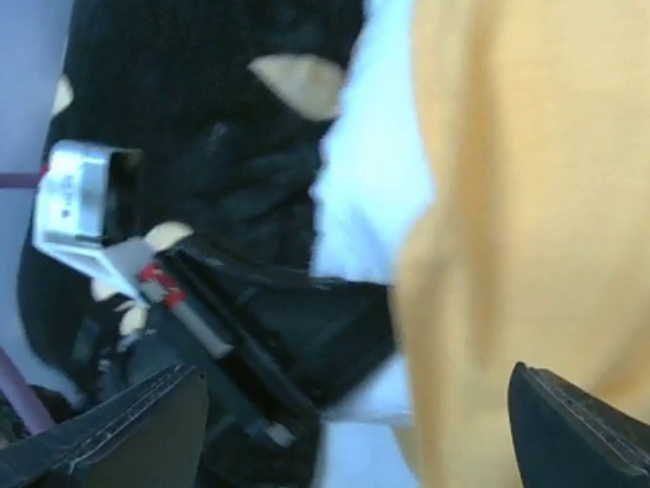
- pixel (644,480) depth (millimeters): 75
- farther from camera (pixel (141,435) vs pixel (26,249)): pixel (26,249)
- closer to viewer pixel (99,464) vs pixel (180,338): pixel (99,464)
- camera depth of pixel (569,332) (millimeters): 206
- real distance pixel (476,126) to pixel (26,249) (millimeters): 535
